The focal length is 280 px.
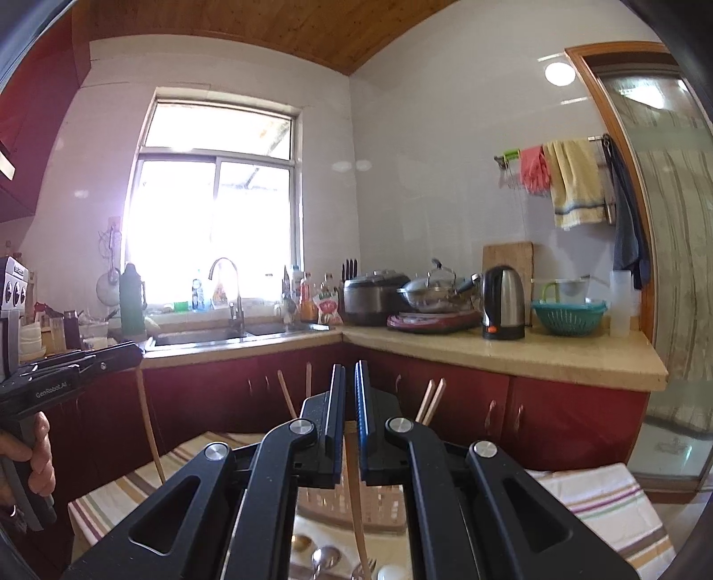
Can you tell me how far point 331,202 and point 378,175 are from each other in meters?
0.369

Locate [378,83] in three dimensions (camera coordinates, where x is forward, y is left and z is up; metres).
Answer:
(1.576, -0.231, 1.711)

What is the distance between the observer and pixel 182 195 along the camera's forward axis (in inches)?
51.75

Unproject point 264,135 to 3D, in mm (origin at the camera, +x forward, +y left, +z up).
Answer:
(1606, 599, 1208)

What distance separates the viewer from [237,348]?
85.6 cm

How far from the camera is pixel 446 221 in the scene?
1.310 metres

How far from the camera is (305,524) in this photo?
32.4 cm

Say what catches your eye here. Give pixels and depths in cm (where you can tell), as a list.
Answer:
- fork (356, 572)
- beige utensil basket (379, 504): 29.7 cm

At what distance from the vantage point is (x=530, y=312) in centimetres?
90.0

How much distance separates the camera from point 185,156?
4.191ft

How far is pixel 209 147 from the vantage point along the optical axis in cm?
137.7

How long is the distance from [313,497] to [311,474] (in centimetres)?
36.2

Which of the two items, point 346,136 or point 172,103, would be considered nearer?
point 172,103

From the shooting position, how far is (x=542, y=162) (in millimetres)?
751

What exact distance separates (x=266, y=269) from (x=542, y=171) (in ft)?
5.097

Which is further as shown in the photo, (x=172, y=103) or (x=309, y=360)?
(x=172, y=103)

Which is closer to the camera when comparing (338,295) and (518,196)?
(518,196)

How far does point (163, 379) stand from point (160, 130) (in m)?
1.563
